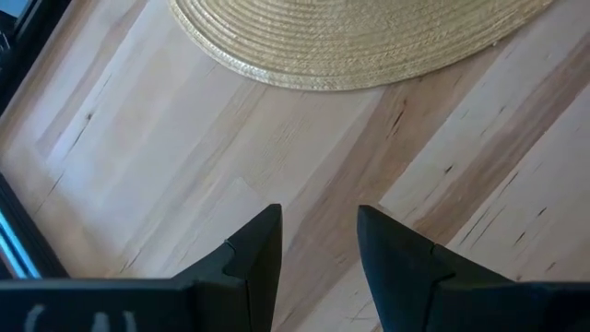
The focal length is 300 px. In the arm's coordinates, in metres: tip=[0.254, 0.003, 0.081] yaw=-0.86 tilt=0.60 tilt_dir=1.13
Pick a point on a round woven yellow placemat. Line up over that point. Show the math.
Round woven yellow placemat: at (320, 44)
Where the gripper would land: (348, 223)
Gap right in the picture ≈ -0.015 m
Gap up in the picture ≈ 0.121 m
Picture right, in the arm's axes = (cos(yaw), sin(yaw)) = (cos(-0.86), sin(-0.86)) = (0.652, -0.758)
Picture up, in the arm's axes = (-sin(yaw), cos(yaw)) = (0.758, 0.652)
Move = gap right × picture right + gap up × picture up = -0.015 × (0.652, -0.758) + 0.121 × (0.758, 0.652) = (0.082, 0.090) m
New position = tip + move = (0.254, 0.003) + (0.082, 0.090) = (0.336, 0.093) m
Distance to move = √(0.082² + 0.090²) = 0.122 m
Lined up already (within 0.02 m)? 0.122 ≥ 0.02, so no
